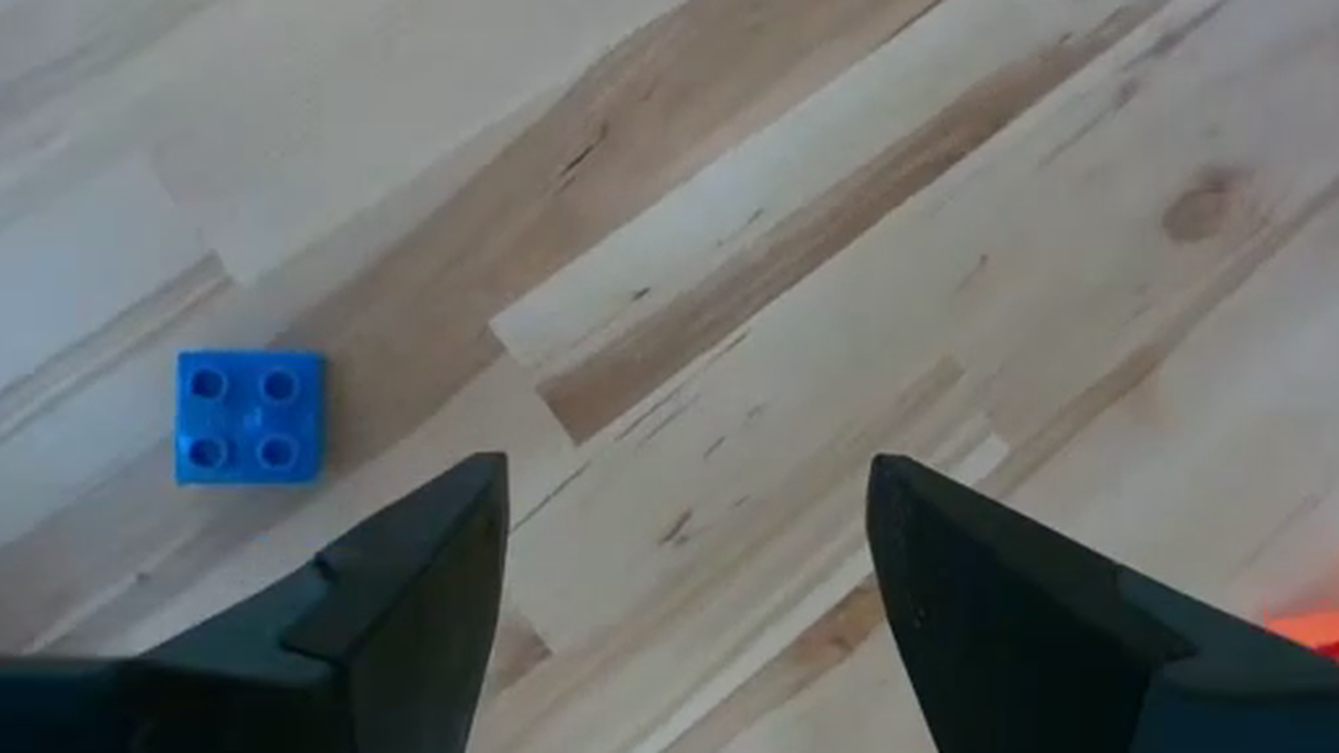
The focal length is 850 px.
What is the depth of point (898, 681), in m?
0.262
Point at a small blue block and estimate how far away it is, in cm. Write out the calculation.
Pixel: (249, 393)
Edge pixels: (176, 417), (322, 417)
Apparent size = 322 - 176 = 146 px
Real size ~ 3.3 cm
Distance from the camera = focal length * real size / apparent size = 850 * 3.3 / 146 = 19.2 cm
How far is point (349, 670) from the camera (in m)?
0.058
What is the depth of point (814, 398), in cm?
25.4
